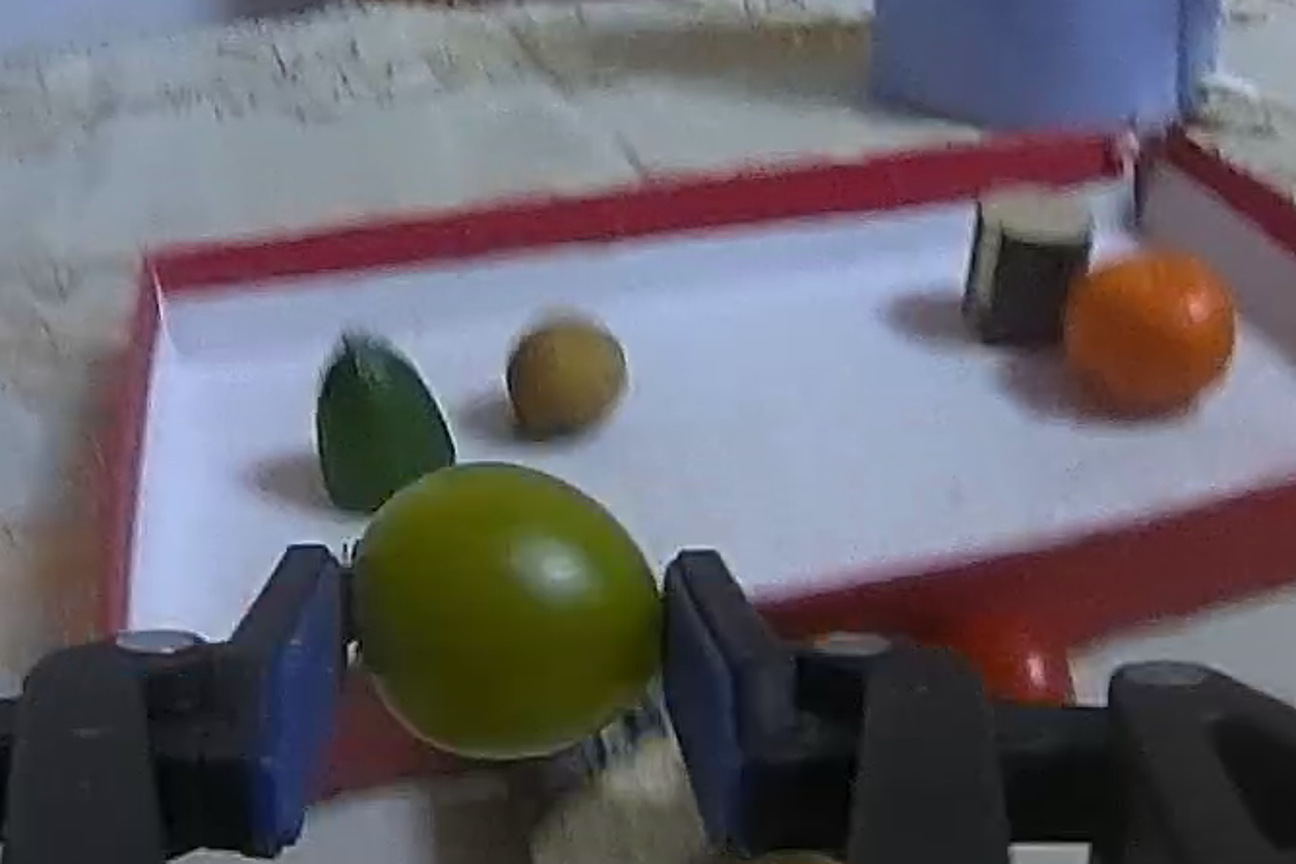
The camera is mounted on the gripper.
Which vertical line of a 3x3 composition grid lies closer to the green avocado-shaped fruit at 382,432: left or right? left
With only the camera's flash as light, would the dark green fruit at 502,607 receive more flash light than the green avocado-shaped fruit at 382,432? yes
